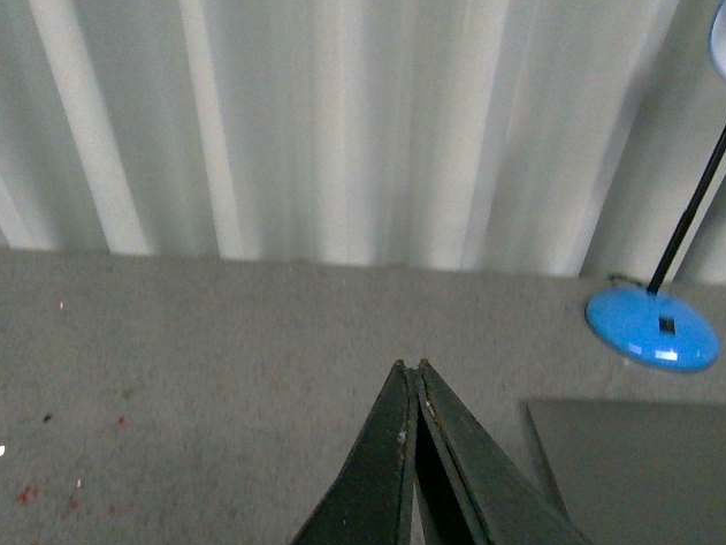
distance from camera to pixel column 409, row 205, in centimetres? Around 60.0 cm
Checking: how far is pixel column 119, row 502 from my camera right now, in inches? Around 12.8 in
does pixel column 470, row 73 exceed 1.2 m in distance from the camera No
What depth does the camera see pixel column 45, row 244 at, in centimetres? Around 62.7 cm
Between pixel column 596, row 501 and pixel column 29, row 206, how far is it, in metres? Around 0.713 m
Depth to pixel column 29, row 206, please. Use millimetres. Around 596 mm
